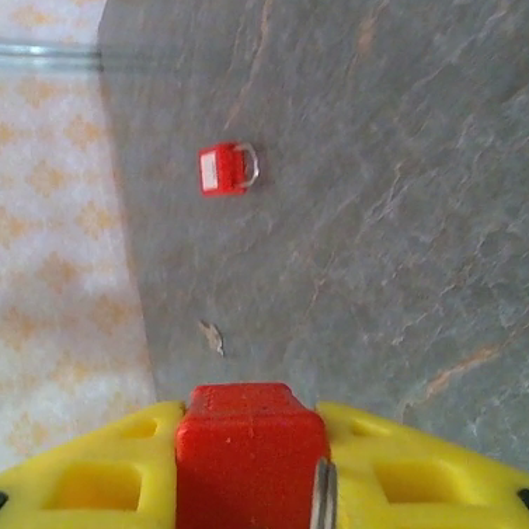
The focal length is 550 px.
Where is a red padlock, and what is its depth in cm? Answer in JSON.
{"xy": [233, 428], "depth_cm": 7.1}
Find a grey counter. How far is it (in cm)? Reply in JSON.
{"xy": [463, 145], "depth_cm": 23.7}
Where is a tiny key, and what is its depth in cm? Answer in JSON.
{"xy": [212, 337], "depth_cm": 51.5}
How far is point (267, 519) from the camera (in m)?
0.070
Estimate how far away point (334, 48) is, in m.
0.312
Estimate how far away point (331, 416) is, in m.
0.085
